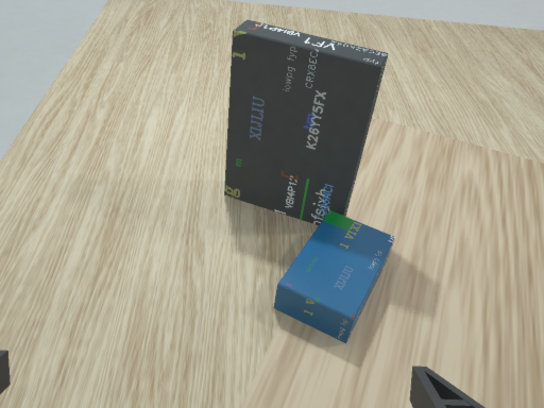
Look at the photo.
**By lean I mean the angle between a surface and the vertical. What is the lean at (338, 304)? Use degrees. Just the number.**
89

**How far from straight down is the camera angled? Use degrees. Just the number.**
50

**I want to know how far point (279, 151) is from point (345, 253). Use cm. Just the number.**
8.2

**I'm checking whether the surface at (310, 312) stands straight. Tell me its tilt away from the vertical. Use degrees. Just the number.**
0

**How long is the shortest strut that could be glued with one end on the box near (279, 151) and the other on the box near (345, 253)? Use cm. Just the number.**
0.6

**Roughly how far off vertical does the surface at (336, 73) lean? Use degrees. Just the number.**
0

